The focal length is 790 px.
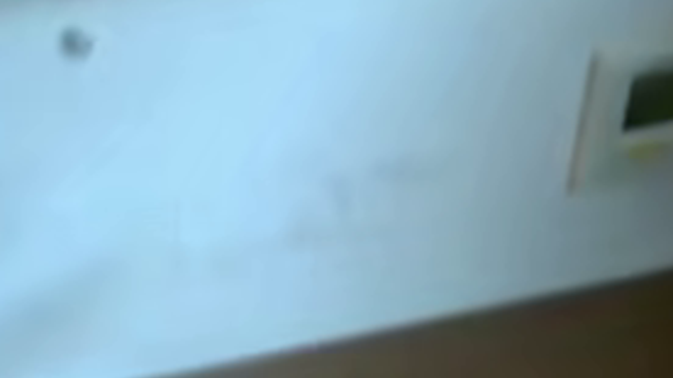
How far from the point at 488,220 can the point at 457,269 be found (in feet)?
0.181

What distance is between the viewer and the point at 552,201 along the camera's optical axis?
643 millimetres

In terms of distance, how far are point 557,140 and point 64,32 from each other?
0.361 m

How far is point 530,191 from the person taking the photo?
2.068ft

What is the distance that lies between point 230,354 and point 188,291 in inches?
3.49

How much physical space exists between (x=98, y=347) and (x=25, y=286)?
0.295 ft

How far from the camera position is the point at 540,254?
683 mm

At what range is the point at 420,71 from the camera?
0.532 m

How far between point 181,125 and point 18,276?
0.175m

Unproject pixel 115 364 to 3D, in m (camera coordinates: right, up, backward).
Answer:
(-0.183, -0.145, -0.653)

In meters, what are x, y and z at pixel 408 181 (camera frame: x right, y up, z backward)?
(0.053, 0.006, -0.593)

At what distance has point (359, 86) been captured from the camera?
528 mm

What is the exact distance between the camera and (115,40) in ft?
1.525

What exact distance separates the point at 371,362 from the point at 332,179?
191 mm

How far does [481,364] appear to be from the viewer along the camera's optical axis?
2.213ft

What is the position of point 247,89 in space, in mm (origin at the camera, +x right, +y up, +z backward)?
(-58, 65, -509)

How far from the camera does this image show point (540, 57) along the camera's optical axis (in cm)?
54.6

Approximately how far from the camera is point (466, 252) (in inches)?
25.96
